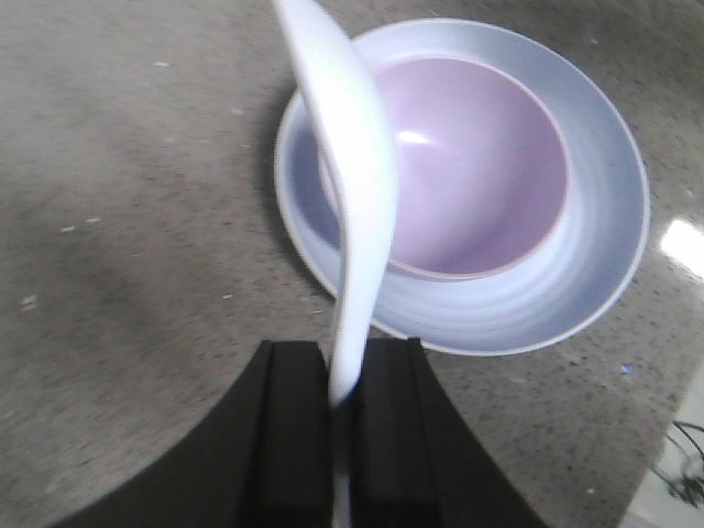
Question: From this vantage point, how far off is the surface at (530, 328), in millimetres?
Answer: The depth is 302mm.

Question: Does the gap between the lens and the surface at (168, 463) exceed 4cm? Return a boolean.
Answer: true

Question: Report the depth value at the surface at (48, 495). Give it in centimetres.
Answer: 27.6cm from the camera.

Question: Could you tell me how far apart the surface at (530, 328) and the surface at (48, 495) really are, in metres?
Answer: Somewhere around 0.266m.

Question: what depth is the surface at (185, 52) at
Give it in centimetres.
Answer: Somewhere near 38.3cm.

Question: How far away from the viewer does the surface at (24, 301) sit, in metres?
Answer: Close to 0.311m.

